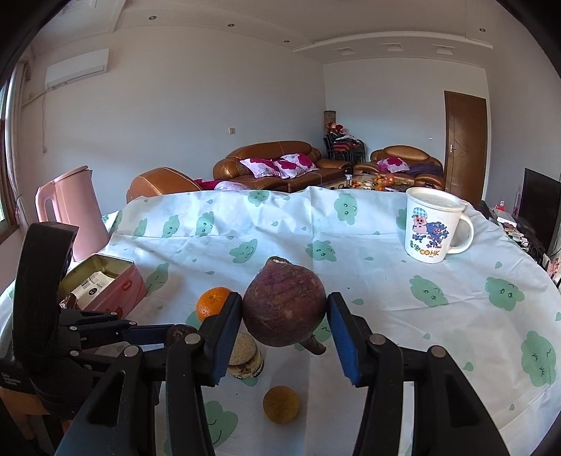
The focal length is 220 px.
The round yellow-brown fruit at (281, 404) or the purple root-like fruit at (285, 305), which is larger in reality?
a: the round yellow-brown fruit
b: the purple root-like fruit
b

Going from the orange at (212, 301) to the biscuit sandwich at (245, 355), what are the camera-frame left/right, up/down and forward/back distances?
a: left by 0.040 meters, then down by 0.029 meters, then back by 0.049 meters
b: right by 0.040 meters, then up by 0.029 meters, then back by 0.049 meters
c: right by 0.040 meters, then down by 0.029 meters, then back by 0.049 meters
d: left by 0.040 meters, then up by 0.029 meters, then back by 0.049 meters
c

Would a robot that picked up the purple root-like fruit at (285, 305) and carried it to the biscuit sandwich need to move it farther from the camera or closer to the camera?
a: closer
b: farther
b

Image-space vertical direction needed to move the round yellow-brown fruit at (281, 404) onto the orange at (212, 301): up or down?
a: up
b: down
a

On screen, must the purple root-like fruit at (285, 305) move down or up to reach the round yellow-brown fruit at (281, 404)?
a: down
b: up
a

Is the round yellow-brown fruit at (281, 404) farther from or closer to the camera than the orange at (212, 301)? State which.
a: closer
b: farther
a

